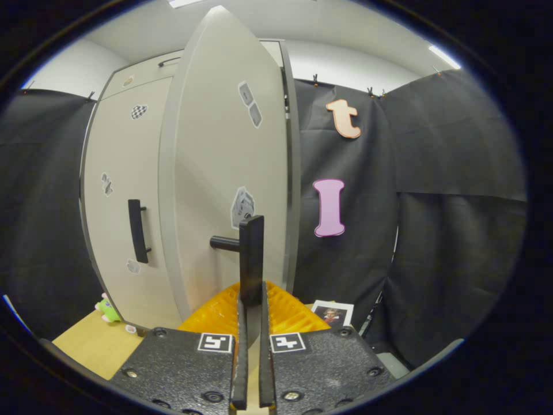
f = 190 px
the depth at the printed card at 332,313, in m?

It's roughly 0.599 m from the lens.

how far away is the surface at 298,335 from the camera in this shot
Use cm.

The camera is 6.2 cm from the surface at 298,335.

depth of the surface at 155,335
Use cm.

The depth is 4.7 cm.

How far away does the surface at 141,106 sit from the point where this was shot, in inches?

10.8 in.

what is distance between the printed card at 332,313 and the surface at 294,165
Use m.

Around 0.654 m.

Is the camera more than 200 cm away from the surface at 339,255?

no

